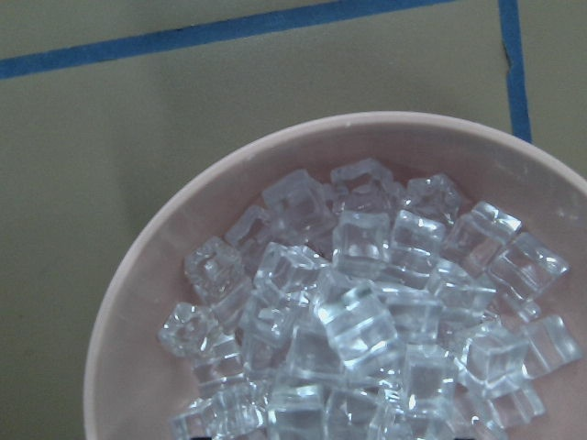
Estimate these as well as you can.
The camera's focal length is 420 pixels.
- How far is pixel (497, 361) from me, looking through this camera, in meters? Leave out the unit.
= 0.176
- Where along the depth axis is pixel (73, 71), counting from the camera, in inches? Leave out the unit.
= 8.8
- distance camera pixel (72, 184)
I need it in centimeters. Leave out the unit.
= 23.1
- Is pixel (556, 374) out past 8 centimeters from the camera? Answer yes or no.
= yes
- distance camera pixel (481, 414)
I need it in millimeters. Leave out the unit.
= 185
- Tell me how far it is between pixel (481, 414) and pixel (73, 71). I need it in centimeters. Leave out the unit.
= 26.0
